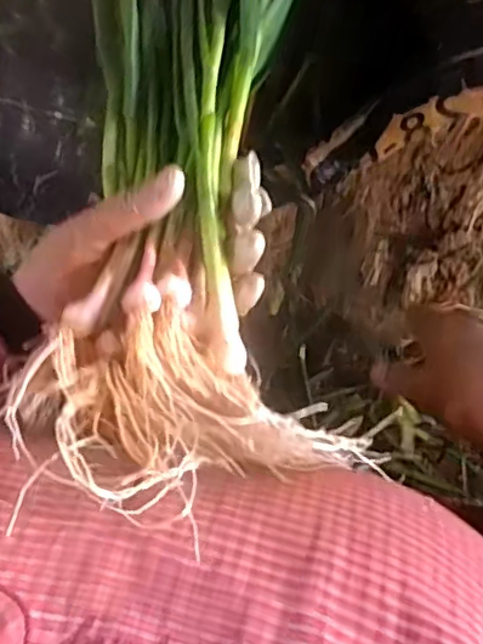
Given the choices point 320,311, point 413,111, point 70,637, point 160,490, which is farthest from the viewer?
point 320,311

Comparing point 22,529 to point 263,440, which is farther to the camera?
point 263,440

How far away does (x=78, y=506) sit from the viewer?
10.33 inches

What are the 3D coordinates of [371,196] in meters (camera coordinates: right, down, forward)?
(0.118, -0.116, 0.625)

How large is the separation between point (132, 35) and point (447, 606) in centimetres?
33.1

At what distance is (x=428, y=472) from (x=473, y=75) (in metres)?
0.54

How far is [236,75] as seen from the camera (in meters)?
0.37

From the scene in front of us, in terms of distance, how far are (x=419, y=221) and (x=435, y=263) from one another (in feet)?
0.15

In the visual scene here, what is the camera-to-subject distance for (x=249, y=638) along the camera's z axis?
0.24 m

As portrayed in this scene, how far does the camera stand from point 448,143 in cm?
50.1

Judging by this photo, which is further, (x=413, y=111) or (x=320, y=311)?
(x=320, y=311)

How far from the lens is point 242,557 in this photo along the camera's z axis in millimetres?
259

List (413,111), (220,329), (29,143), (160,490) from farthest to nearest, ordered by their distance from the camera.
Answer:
(29,143)
(413,111)
(220,329)
(160,490)

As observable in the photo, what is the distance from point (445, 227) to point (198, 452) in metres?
0.40

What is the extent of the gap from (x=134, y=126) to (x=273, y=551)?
23.6 centimetres

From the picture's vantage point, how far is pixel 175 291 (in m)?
0.32

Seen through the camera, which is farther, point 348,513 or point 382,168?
point 382,168

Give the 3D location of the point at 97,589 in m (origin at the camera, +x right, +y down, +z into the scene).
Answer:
(-0.049, 0.089, 0.243)

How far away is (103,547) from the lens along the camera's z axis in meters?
0.25

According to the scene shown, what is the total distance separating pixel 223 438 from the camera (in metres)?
0.30

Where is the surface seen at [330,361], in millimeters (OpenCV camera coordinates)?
(106, 44, 848)

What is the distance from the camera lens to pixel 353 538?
10.70 inches

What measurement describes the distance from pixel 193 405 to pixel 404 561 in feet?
0.33
